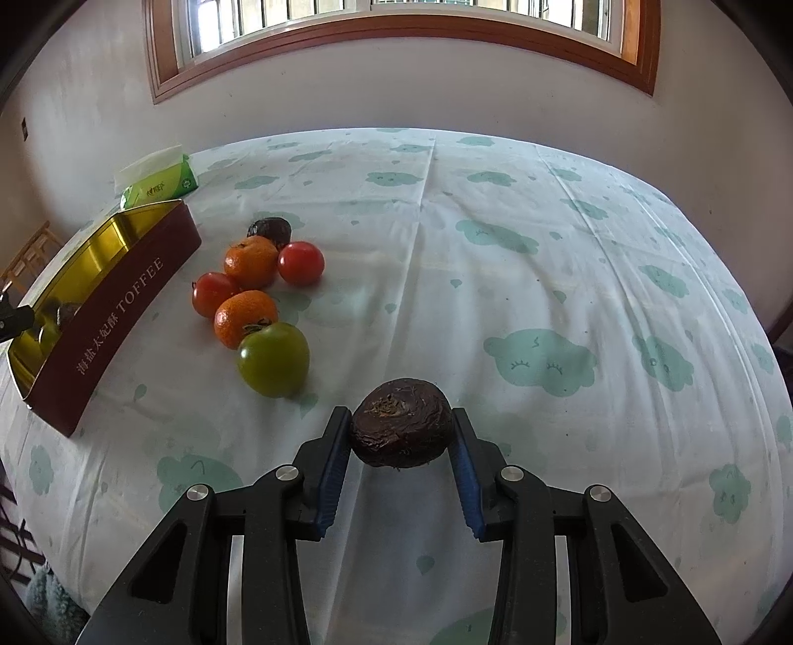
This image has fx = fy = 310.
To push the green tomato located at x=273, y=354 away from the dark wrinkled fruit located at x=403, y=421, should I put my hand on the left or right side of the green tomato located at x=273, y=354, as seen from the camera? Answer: Right
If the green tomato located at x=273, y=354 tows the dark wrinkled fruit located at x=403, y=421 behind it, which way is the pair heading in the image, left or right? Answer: Left
